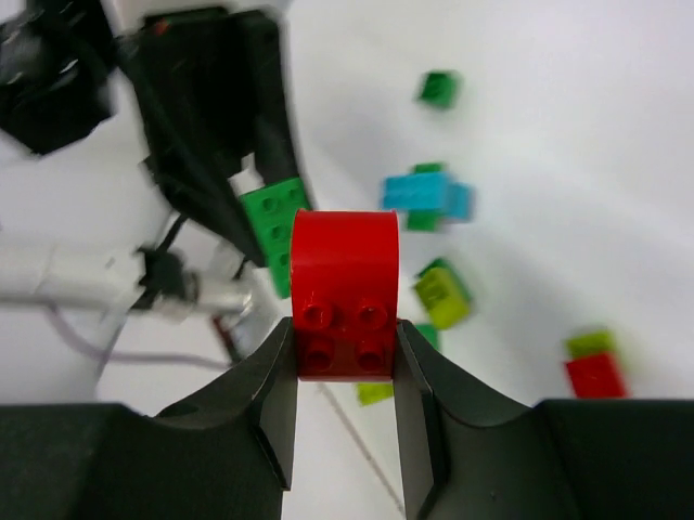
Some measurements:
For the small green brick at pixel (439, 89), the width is 0.036 m.
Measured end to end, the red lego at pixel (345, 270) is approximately 0.052 m.
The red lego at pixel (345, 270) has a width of 0.030 m.
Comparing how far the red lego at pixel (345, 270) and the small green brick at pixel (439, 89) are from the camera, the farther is the small green brick.
